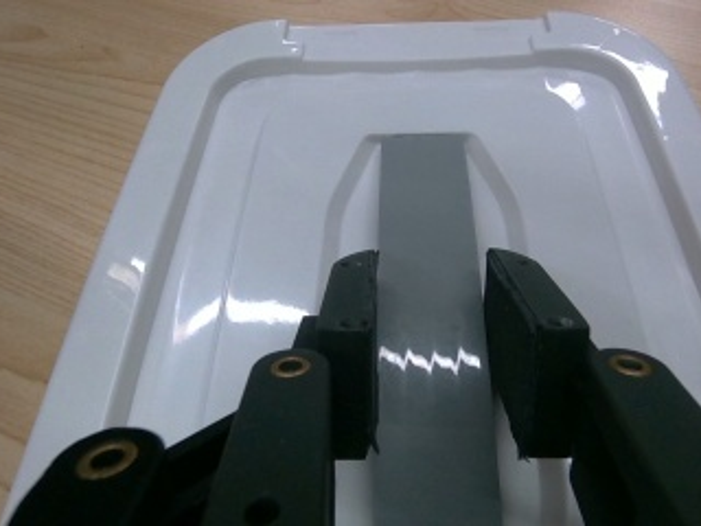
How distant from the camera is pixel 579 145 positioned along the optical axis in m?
0.144

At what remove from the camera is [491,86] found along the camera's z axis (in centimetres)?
15.9

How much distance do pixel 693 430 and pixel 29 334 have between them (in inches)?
5.89

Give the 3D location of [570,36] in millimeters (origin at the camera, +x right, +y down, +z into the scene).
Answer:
(76, -79, 158)

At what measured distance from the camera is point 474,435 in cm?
8.1

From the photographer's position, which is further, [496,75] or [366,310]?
[496,75]

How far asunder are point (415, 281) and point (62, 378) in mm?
83

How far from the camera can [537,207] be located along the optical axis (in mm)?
133

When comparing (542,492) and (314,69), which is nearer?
(542,492)

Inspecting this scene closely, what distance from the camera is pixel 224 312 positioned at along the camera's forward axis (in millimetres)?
123

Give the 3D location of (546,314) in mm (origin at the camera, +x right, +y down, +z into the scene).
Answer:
(30, 8, 71)

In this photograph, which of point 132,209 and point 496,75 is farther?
point 496,75

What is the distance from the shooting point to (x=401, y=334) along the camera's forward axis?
9.2cm

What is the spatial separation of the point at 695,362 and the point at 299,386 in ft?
0.325

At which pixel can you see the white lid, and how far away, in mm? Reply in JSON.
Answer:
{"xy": [259, 220], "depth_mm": 136}

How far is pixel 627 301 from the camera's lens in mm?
116

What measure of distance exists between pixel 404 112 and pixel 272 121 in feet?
0.139

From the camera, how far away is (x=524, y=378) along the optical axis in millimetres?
73
